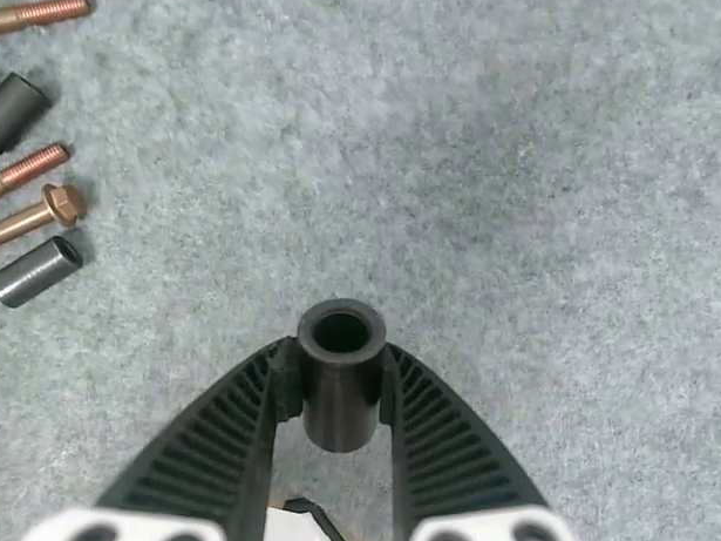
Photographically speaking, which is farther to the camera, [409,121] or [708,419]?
[708,419]

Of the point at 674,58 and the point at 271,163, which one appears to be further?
the point at 674,58

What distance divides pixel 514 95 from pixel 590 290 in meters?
0.110

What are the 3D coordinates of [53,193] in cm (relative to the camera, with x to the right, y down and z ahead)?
(-13.6, -3.4, 23.7)

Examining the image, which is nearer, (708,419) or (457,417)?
(457,417)

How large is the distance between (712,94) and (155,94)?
0.291 m

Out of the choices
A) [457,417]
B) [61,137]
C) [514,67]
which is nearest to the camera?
[457,417]

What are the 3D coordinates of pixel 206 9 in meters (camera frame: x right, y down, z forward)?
(-0.074, -0.125, 0.256)

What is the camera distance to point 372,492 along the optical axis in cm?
27.1

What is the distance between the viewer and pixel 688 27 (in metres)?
0.283

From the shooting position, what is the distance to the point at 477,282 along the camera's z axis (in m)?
0.275

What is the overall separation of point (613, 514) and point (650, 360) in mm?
85

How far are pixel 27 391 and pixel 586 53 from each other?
1.067 feet

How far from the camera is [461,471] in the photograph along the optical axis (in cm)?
8.8

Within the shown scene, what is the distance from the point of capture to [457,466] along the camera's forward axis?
0.089 m

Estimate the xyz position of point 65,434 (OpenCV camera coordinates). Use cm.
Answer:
(-14.1, 7.8, 25.5)

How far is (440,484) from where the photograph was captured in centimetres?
8.6

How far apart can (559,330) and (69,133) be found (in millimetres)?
262

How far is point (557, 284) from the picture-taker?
279 millimetres

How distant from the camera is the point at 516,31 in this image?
10.73 inches

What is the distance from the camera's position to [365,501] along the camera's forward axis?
271 millimetres

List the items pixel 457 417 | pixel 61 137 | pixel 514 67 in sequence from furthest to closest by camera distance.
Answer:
pixel 514 67, pixel 61 137, pixel 457 417

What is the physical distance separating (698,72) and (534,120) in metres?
0.098
